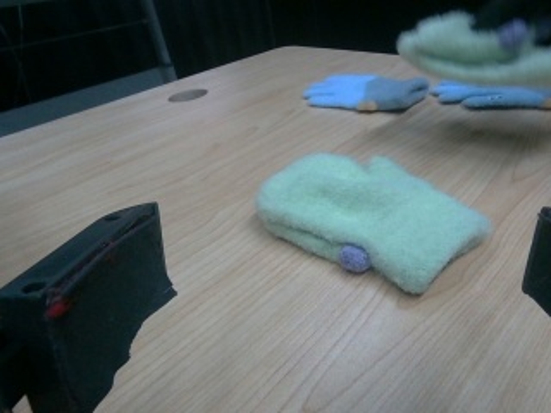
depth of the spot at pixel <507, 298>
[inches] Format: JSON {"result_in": 6.0}
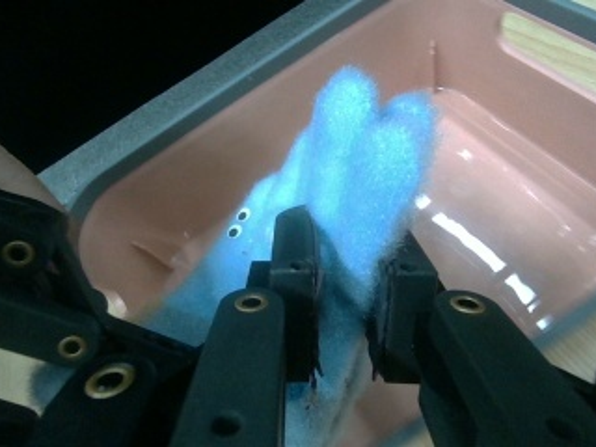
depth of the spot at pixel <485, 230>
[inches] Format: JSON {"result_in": 9.1}
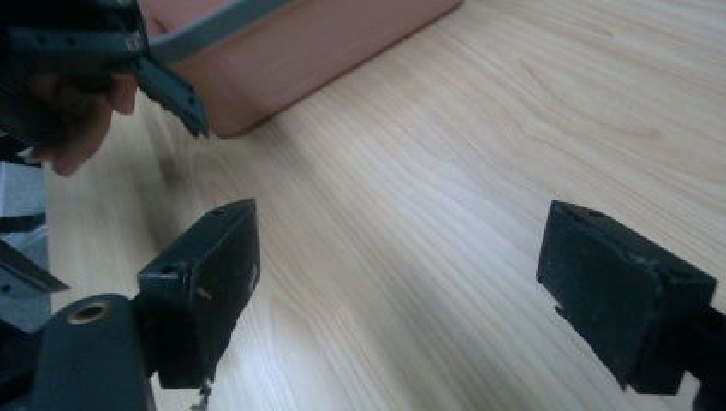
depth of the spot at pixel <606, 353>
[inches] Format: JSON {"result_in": 2.9}
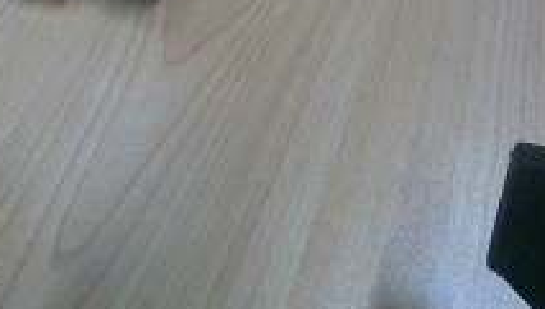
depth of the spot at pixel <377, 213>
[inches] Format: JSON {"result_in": 5.0}
